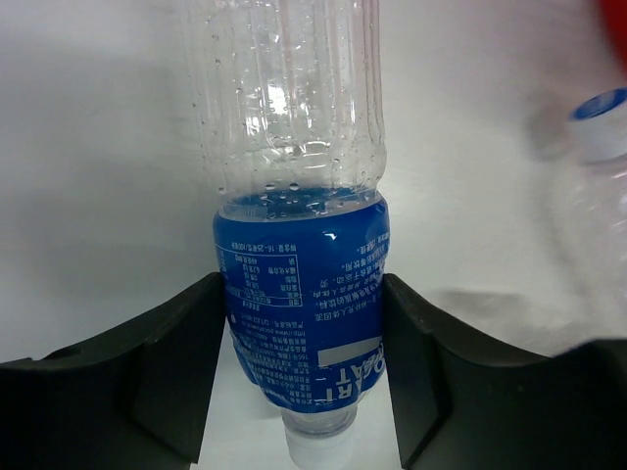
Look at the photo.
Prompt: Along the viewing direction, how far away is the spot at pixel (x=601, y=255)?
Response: The distance between the lens and the spot at pixel (x=601, y=255) is 204 millimeters.

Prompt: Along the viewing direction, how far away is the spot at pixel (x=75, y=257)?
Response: The distance between the lens and the spot at pixel (x=75, y=257) is 142 millimeters.

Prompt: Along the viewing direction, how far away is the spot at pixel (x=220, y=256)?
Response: The distance between the lens and the spot at pixel (x=220, y=256) is 124 millimeters.

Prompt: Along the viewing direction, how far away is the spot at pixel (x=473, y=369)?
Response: The distance between the lens and the spot at pixel (x=473, y=369) is 58 millimeters.

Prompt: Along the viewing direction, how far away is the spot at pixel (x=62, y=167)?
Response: The distance between the lens and the spot at pixel (x=62, y=167) is 135 millimeters.

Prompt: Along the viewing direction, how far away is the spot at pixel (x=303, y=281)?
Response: The distance between the lens and the spot at pixel (x=303, y=281) is 112 millimeters.

